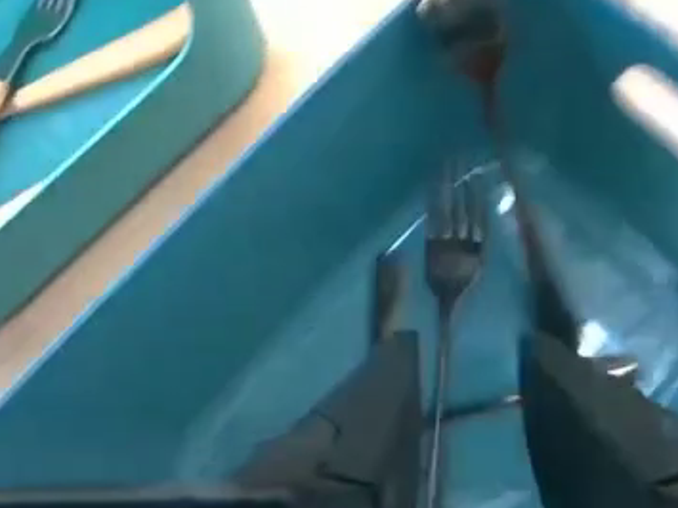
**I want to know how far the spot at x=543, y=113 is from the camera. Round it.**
25 cm.

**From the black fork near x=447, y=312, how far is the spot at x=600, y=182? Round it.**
9 cm.

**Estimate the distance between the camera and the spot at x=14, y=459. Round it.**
22 cm.

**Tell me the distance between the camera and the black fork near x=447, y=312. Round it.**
29 cm.

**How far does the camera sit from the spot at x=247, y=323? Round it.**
27 cm.

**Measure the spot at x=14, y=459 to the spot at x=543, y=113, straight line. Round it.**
23 cm.

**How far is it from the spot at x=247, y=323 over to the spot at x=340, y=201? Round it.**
7 cm.

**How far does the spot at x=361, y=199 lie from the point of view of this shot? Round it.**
27 cm.

